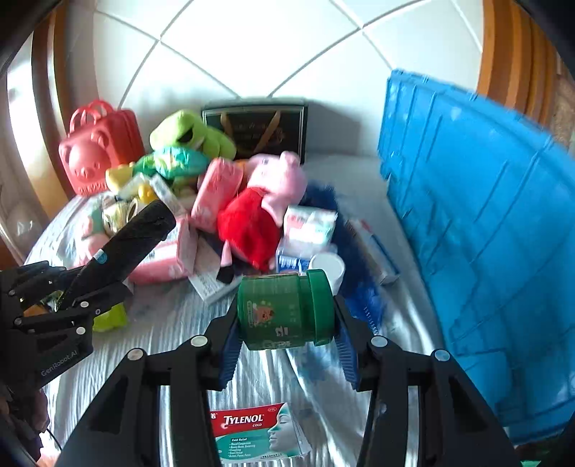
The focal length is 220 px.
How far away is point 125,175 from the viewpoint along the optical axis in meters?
0.41

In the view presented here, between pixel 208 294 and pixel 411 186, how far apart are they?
339 millimetres

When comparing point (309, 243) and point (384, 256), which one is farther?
point (384, 256)

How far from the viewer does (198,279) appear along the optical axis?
0.31 metres

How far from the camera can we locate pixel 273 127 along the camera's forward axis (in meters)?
0.49

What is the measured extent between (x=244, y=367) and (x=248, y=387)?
0.089 feet

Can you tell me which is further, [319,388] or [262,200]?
[262,200]

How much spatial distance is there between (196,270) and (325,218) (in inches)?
8.20

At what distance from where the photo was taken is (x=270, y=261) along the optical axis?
32.2cm

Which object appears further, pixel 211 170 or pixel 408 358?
pixel 211 170

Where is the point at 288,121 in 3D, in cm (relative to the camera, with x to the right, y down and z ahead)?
(0.3, -30.2, 48.9)

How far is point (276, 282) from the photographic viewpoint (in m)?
0.10

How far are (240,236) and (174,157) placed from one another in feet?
0.69

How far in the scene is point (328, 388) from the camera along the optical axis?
8.65 inches

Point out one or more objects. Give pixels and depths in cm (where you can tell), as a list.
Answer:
- red bear case [100,147]
- green lidded jar [284,311]: 9.2 cm
- blue crate [485,233]
- Tylenol box [259,435]

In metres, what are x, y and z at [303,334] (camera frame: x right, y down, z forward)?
(0.007, 0.041, 0.093)

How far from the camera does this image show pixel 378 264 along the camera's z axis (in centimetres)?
31.9

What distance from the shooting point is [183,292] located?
1.016 feet
